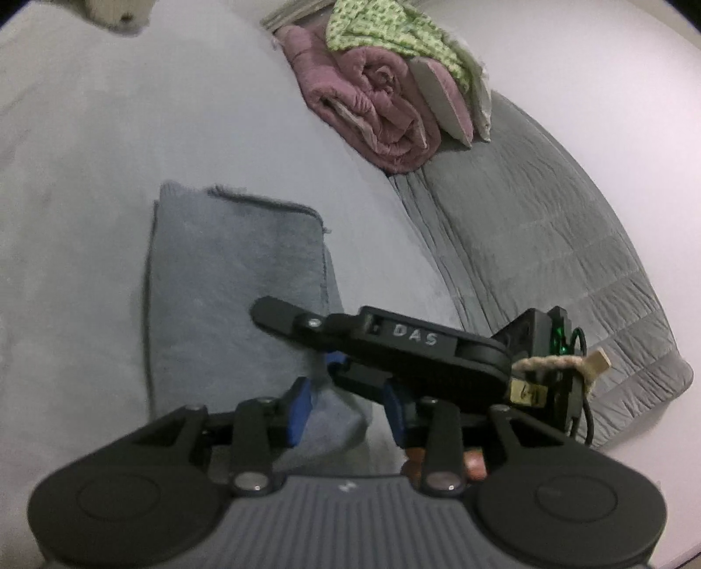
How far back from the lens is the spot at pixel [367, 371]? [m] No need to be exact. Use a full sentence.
The spot at pixel [367, 371] has a depth from the camera of 0.22 m.

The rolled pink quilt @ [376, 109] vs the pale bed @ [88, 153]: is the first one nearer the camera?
No

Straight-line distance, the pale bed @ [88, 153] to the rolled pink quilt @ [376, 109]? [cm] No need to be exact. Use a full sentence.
A straight line from the pale bed @ [88, 153] to the rolled pink quilt @ [376, 109] would be 88 cm long.

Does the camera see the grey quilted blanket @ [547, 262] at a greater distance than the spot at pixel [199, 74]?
Yes

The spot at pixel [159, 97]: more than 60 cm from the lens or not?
No

